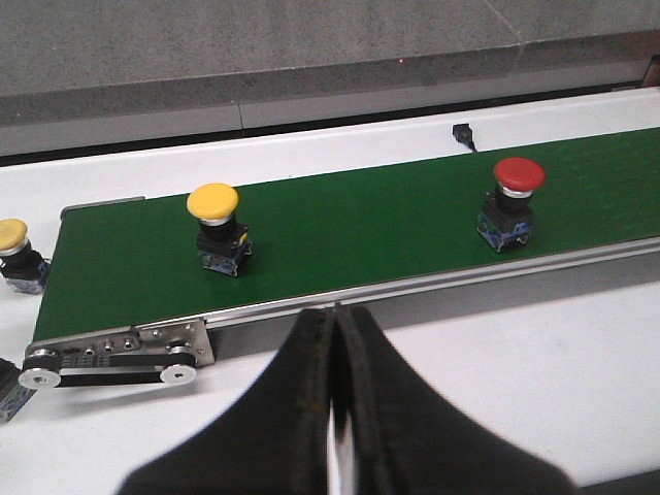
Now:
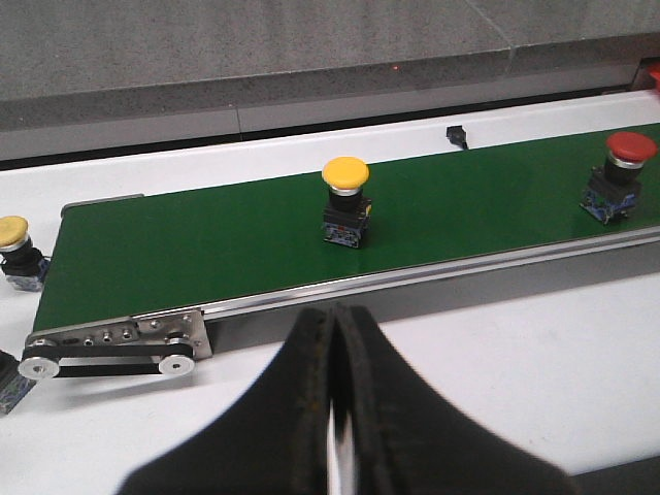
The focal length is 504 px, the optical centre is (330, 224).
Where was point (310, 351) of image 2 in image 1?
on the gripper
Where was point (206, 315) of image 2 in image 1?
[209, 323]
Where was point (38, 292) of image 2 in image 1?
[38, 296]
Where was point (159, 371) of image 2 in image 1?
[161, 380]
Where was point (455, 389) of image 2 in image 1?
[460, 400]
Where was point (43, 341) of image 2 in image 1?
[44, 351]
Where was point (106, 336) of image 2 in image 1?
[108, 346]
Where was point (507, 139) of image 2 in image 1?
[515, 138]
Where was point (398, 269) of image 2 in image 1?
[400, 279]
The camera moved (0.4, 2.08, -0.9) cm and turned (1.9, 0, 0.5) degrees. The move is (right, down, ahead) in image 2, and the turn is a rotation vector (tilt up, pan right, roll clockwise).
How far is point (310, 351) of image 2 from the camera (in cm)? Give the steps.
Same point in image 1: it moves with the camera, so can't triangulate
Depth by eye: about 9.5 cm
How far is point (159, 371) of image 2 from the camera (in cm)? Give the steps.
Same point in image 1: (161, 380)
Lens distortion: small
With the camera's turn undone = (161, 380) rotated by (-1.9, 0, -0.5) degrees = (161, 400)
Disparity in y = 400 - 371 = 29 px
Pixels from centre = 400 - 224 = 176 px
Depth = (focal length * move down - pixels from centre * move ahead) / disparity = (504 * 2.08 - 176 * (-0.9)) / 29 = (1048.32 - (-158.4)) / 29 = 1206.72 / 29 = 41.6 cm
